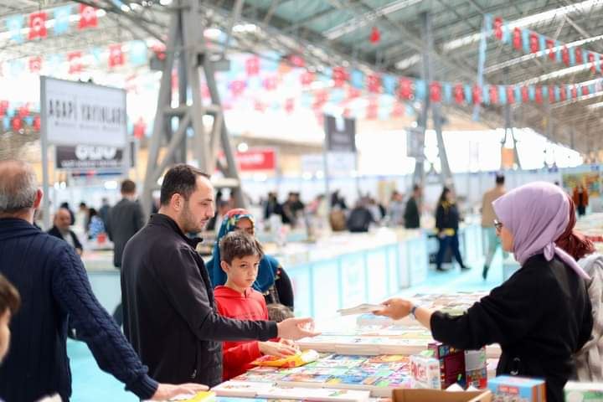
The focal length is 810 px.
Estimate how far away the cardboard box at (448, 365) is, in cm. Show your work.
Endpoints: (444, 344), (444, 389)
Actual size ~ 13.8 cm
Apparent size = 389 - 344 = 45 px
Depth = focal length * actual size / apparent size = 810 * 13.8 / 45 = 248.4 cm
